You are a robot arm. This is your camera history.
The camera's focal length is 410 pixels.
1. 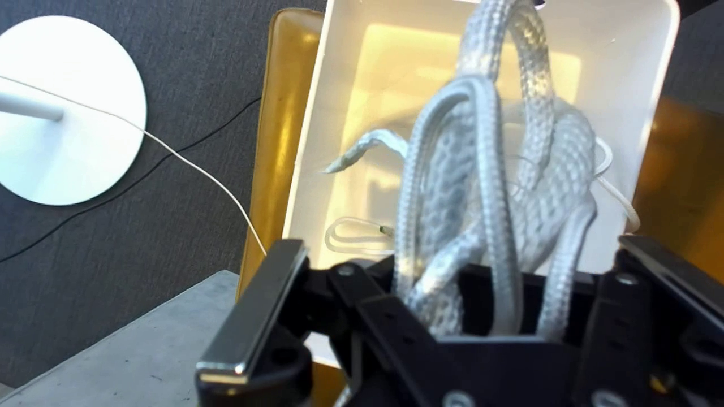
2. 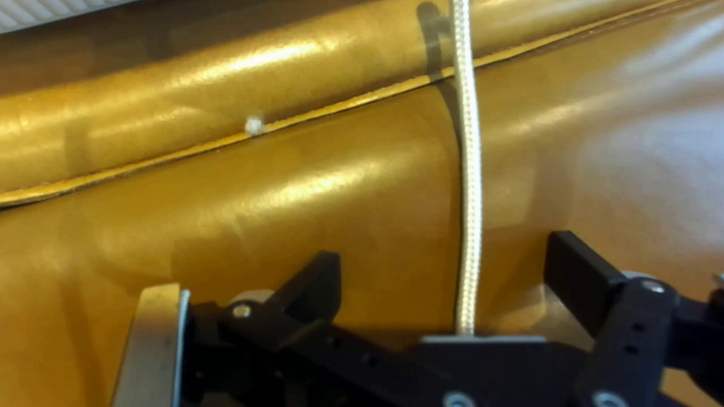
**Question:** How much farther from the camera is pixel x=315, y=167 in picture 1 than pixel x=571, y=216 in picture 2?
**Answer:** 27.3 centimetres

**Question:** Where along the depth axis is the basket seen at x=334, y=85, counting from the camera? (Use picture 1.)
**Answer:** About 44.5 centimetres

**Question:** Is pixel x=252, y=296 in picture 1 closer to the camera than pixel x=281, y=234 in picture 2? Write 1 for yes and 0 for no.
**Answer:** 1

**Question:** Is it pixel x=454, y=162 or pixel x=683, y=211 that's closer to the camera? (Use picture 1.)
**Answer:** Pixel x=454, y=162

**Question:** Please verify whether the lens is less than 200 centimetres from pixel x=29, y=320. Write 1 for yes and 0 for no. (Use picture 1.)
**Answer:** 1

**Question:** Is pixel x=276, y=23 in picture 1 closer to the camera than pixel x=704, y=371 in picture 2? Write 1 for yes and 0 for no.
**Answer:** 0

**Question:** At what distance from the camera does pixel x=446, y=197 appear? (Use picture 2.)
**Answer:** About 16.6 centimetres

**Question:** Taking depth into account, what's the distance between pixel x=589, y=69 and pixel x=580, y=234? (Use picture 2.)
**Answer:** About 7.5 centimetres

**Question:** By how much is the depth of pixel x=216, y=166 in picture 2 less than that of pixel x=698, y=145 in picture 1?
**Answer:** 34.7 centimetres

